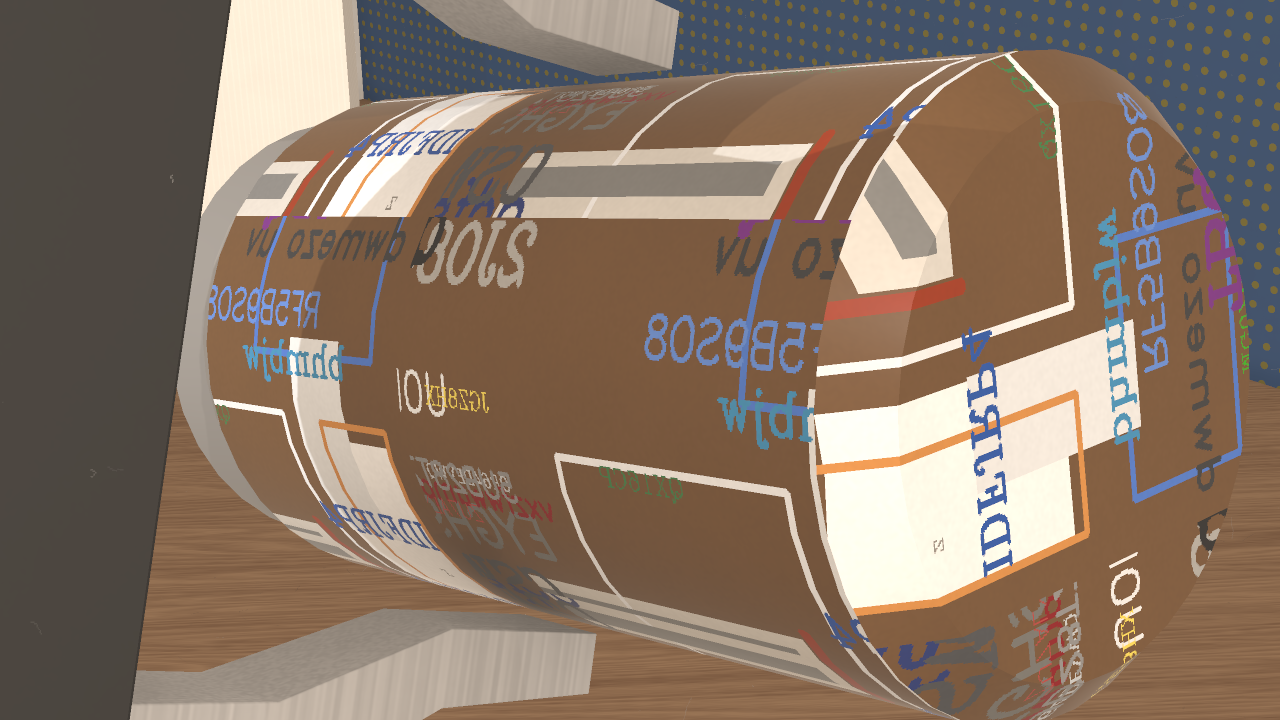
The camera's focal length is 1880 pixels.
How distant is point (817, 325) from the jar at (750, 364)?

Roughly 0.010 metres

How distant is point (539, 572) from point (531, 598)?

Roughly 0.014 metres

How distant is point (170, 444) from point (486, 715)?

Roughly 0.767 metres

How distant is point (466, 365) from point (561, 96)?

Roughly 0.045 metres

